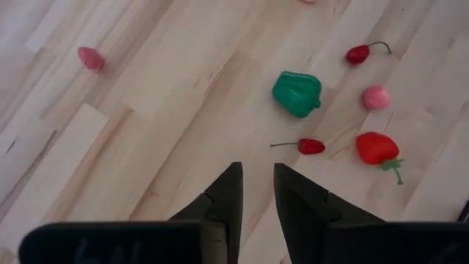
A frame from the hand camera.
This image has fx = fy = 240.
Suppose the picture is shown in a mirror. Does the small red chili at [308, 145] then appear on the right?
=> no
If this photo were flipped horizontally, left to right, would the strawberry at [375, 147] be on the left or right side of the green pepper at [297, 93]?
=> left
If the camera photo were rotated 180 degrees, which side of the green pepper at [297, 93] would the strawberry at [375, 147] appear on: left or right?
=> left
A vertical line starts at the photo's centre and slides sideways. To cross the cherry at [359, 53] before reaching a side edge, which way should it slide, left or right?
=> right
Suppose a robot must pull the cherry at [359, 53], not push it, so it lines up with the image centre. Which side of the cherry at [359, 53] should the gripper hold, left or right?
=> left
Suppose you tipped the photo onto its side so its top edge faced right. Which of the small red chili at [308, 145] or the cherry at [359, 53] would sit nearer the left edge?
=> the small red chili
